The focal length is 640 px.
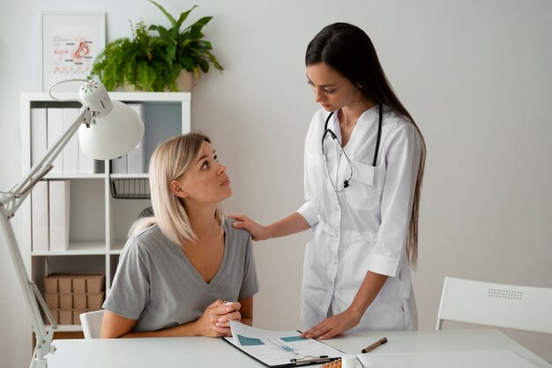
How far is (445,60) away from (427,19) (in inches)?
9.4

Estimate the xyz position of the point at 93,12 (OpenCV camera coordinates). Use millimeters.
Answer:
(-927, -871, 3252)

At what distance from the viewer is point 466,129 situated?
3.51 metres

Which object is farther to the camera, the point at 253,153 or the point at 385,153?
the point at 253,153

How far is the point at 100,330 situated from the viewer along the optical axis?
186 centimetres

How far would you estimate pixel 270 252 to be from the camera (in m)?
3.45

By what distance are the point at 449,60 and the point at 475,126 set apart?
392mm

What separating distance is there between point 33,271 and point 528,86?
9.07 feet

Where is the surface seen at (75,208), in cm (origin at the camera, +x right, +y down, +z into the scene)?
(-103, 13, 328)

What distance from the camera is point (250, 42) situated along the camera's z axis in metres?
3.35

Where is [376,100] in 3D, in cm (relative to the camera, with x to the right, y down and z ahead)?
(30, -25, 188)

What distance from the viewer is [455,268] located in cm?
356

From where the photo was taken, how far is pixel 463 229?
11.6 feet

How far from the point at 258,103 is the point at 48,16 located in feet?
3.77

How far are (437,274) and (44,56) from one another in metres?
2.39

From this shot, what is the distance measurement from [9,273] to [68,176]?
26.7 inches

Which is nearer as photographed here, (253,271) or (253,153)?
(253,271)

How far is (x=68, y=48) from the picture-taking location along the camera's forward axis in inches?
128

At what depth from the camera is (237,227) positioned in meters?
1.99

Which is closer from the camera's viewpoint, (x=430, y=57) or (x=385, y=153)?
(x=385, y=153)

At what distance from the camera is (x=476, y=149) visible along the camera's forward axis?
11.6 ft
